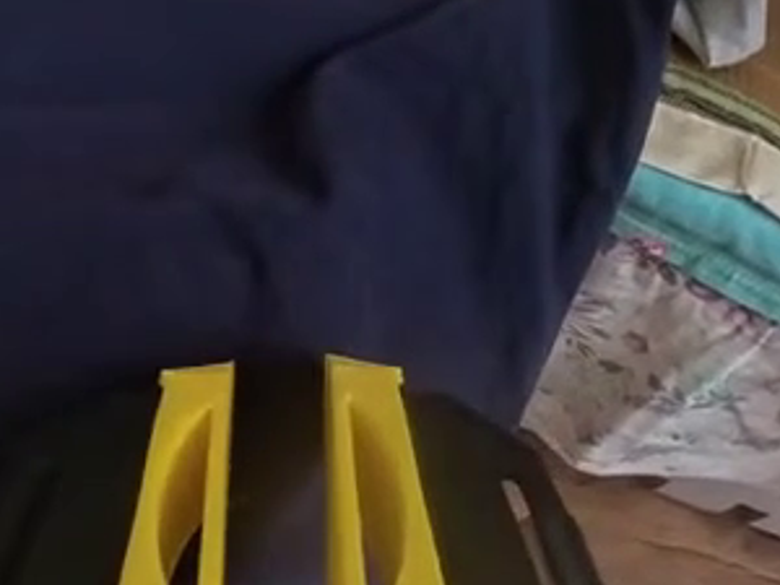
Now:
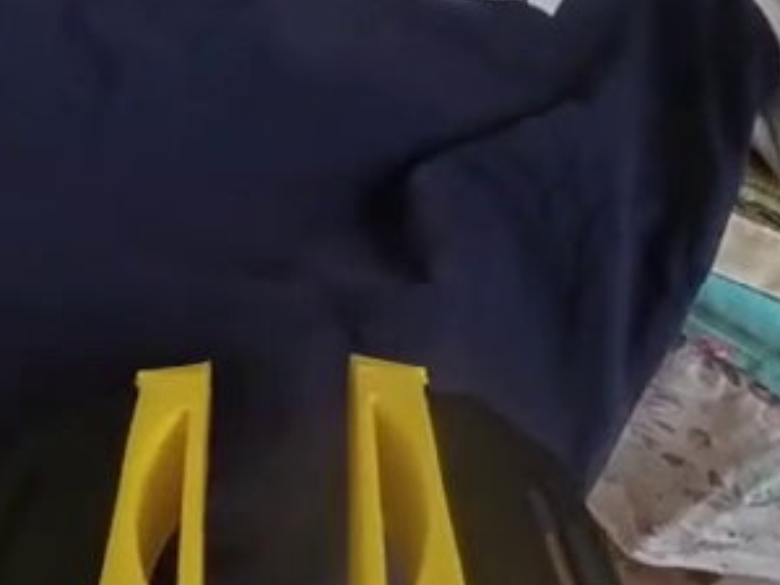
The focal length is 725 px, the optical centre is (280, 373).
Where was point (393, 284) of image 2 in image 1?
[291, 199]
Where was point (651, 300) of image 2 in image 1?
[576, 196]
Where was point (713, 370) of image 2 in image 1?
[647, 269]
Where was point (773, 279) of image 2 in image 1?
[704, 167]
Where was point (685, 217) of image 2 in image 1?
[607, 106]
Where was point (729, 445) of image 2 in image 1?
[667, 347]
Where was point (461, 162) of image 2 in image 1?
[360, 64]
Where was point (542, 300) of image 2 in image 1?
[458, 204]
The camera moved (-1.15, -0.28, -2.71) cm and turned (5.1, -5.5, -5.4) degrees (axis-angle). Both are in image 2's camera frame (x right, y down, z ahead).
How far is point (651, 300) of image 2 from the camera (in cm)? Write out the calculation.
Match in image 1: (576, 196)
Lens distortion: too large to triangulate
Estimated depth ≈ 32.5 cm
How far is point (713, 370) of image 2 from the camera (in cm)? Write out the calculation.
Match in image 1: (647, 269)
Lens distortion: too large to triangulate
Estimated depth ≈ 39.4 cm
